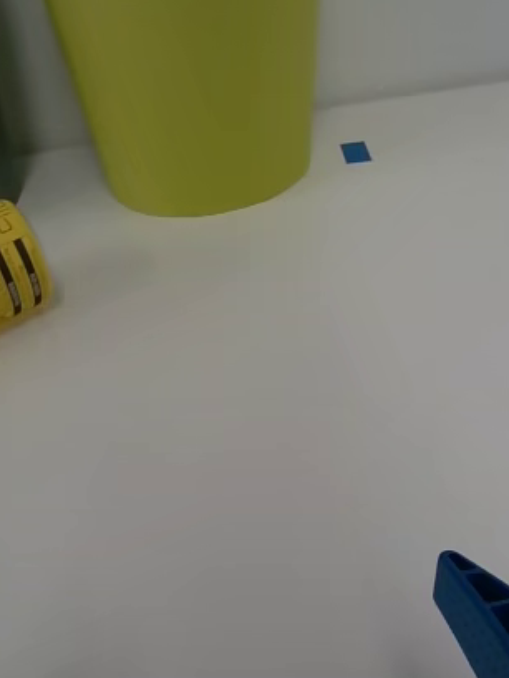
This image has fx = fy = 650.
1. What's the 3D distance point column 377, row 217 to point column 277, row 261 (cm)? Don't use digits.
Eight centimetres.
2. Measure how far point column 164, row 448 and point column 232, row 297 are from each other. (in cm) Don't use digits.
Twelve centimetres.
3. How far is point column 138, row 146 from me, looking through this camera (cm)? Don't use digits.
Forty-three centimetres.
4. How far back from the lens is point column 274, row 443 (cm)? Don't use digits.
Twenty-nine centimetres.
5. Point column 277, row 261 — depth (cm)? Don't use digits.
Forty centimetres.
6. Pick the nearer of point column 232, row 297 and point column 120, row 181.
Point column 232, row 297.
